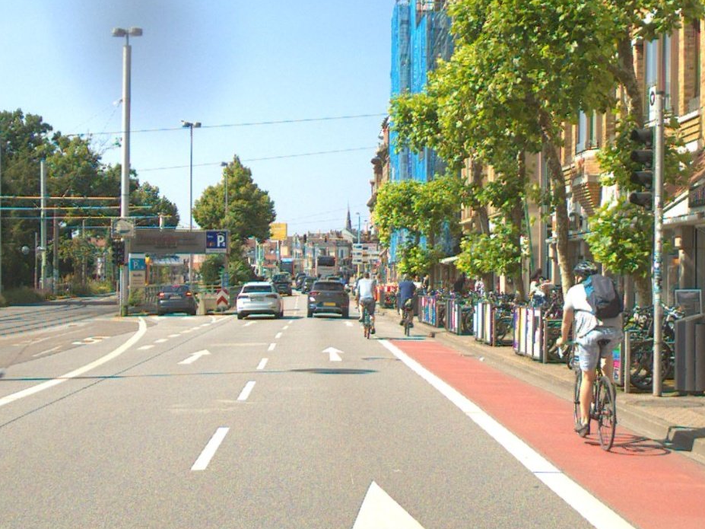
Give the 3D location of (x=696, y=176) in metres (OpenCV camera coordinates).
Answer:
(6.75, -1.64, 24.03)

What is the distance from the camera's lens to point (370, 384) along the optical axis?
1862cm

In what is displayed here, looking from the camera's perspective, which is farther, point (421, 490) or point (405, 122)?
point (405, 122)

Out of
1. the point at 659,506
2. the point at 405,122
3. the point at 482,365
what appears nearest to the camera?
the point at 659,506

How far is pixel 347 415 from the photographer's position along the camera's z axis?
14175 mm

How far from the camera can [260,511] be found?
323 inches

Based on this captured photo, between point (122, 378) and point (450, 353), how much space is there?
981 centimetres

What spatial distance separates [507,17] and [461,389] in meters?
5.83

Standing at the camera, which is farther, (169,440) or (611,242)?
(611,242)

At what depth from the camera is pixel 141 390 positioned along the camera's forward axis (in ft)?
59.3

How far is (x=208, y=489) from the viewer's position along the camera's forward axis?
9.19 m

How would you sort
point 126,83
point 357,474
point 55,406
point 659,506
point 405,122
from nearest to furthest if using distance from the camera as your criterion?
point 659,506 → point 357,474 → point 55,406 → point 405,122 → point 126,83

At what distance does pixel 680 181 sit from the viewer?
24.9m

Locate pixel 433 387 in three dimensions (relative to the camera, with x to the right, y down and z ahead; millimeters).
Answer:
(1204, 1750, 18295)

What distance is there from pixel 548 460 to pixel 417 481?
1.80 metres

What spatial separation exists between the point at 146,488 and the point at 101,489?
1.13 feet

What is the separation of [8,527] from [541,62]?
45.4 ft

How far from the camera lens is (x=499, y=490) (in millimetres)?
9164

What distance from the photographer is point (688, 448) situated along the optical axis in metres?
12.1

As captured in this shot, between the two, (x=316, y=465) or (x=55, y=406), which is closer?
(x=316, y=465)

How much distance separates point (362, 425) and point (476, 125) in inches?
559

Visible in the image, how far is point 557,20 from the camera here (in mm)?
19642

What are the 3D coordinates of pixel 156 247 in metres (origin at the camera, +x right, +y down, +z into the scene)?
(-10.10, -0.81, 63.29)
